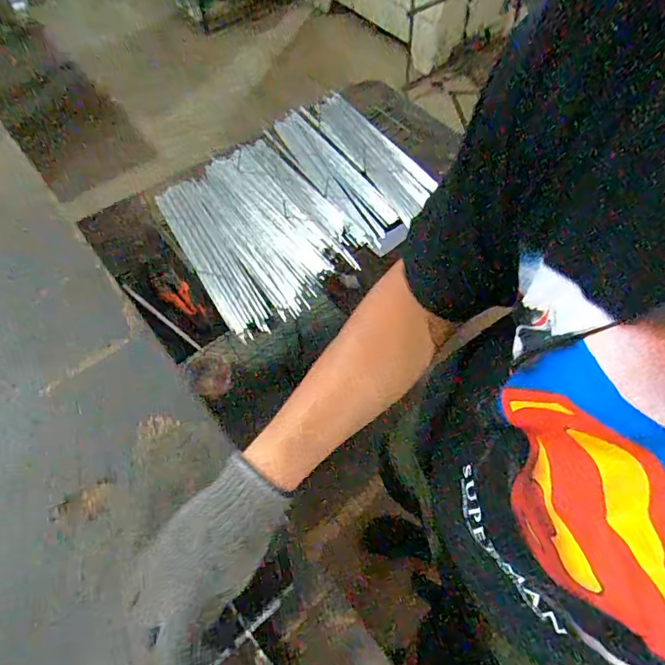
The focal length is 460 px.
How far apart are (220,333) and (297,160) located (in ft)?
1.296

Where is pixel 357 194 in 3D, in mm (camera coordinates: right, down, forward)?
(48, -268, 889)

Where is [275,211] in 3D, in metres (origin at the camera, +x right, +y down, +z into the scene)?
(-0.105, -0.222, 0.844)

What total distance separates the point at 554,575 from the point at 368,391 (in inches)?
7.82

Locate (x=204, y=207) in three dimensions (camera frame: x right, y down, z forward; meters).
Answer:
(-0.239, -0.234, 0.859)

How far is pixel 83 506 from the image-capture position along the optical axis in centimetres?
48.1

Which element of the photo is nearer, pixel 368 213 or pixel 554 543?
pixel 554 543

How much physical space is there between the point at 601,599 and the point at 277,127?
932mm

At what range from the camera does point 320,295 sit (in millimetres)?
783

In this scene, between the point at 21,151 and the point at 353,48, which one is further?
the point at 353,48

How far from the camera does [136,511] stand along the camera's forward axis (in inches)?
19.07

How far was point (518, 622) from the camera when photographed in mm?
412

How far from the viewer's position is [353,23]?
1.155m

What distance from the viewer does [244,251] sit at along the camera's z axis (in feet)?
2.706

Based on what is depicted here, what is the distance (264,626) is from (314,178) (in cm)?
73.6

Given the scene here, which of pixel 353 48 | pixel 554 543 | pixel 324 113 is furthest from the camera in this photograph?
pixel 353 48

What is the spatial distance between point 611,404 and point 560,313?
46mm

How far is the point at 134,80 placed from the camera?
28.36 inches

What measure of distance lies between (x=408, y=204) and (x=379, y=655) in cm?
72.8

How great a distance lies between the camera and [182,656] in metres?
0.388

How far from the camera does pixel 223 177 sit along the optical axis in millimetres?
896

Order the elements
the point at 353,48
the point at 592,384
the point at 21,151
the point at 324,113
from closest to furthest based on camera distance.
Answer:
the point at 592,384 < the point at 21,151 < the point at 324,113 < the point at 353,48

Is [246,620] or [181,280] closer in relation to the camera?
[246,620]
